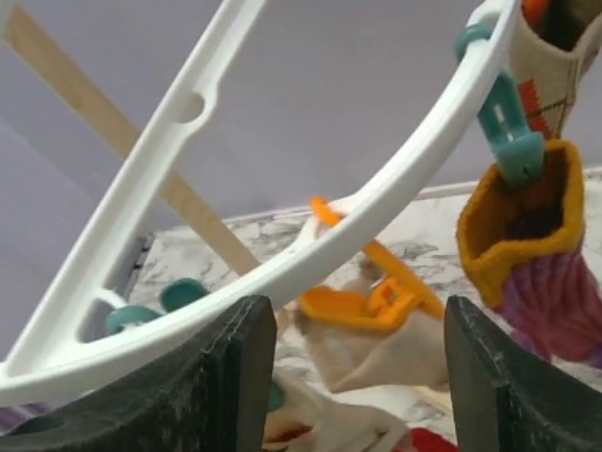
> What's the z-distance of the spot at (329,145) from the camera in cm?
It's roughly 68.8 cm from the lens.
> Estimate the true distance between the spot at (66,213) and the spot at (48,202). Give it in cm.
They're about 2.9 cm apart.
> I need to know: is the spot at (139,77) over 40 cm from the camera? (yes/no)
yes
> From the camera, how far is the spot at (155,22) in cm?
About 59.6 cm.
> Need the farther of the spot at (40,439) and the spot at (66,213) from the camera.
The spot at (66,213) lies farther out.
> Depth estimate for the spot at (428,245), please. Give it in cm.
Its depth is about 64.9 cm.
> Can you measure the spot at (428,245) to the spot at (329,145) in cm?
The distance is about 16.0 cm.
